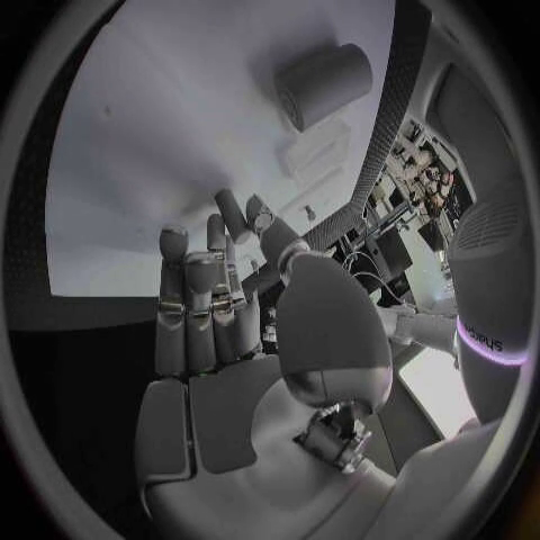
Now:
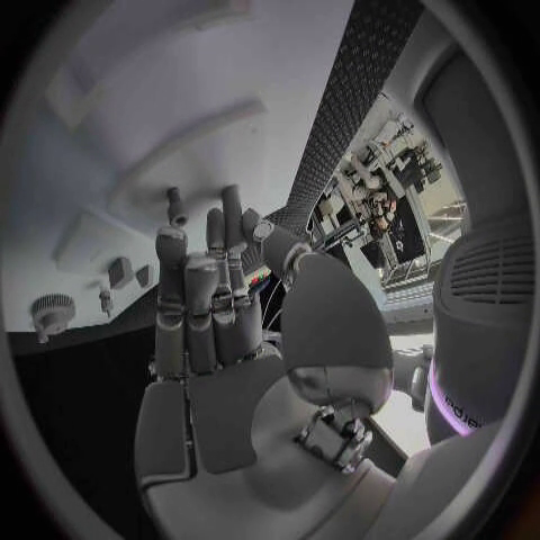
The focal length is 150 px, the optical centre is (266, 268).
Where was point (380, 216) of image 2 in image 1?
[435, 193]
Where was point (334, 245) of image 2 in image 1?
[389, 229]
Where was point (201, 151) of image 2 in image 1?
[319, 188]
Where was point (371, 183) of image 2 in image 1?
[421, 159]
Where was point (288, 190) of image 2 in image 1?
[350, 194]
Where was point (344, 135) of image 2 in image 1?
[380, 156]
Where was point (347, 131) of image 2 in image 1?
[381, 154]
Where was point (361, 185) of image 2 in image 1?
[411, 162]
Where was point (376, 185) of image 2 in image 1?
[426, 160]
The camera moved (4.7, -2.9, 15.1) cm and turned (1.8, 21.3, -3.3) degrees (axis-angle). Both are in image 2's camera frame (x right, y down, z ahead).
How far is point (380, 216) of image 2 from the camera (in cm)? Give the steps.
In image 1: (435, 193)
Lens distortion: too large to triangulate
Depth by eye ≈ 199.3 cm
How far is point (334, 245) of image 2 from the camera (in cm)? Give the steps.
In image 1: (389, 229)
Lens distortion: too large to triangulate
Depth by eye ≈ 119.3 cm
